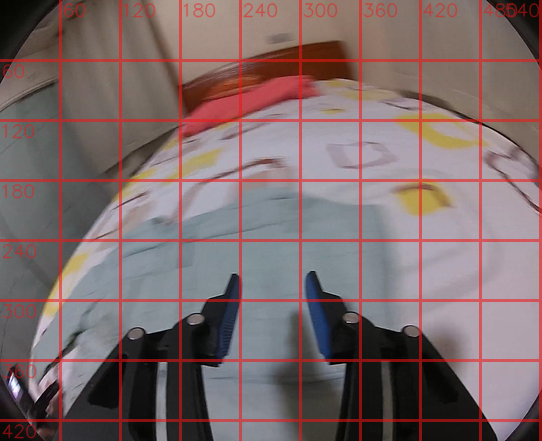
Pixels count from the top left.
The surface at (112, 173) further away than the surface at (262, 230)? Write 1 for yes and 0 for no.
1
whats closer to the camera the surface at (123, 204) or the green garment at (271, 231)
the green garment at (271, 231)
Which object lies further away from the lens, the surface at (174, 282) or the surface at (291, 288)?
the surface at (174, 282)
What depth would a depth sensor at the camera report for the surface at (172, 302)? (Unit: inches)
9 inches
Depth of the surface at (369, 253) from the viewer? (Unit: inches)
8 inches
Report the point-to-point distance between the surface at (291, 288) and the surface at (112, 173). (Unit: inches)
105 inches
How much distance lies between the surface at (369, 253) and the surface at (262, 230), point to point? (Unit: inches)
6 inches
